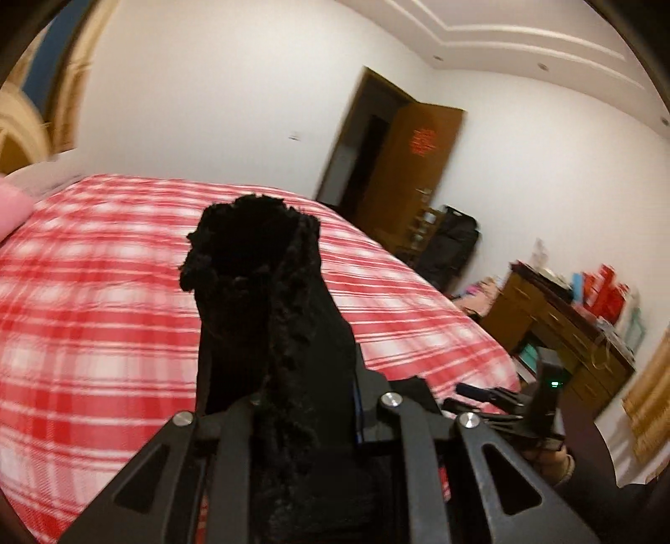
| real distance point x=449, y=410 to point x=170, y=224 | 81.1 centimetres |
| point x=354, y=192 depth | 434.0 centimetres |
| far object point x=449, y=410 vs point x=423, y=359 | point x=423, y=359 |
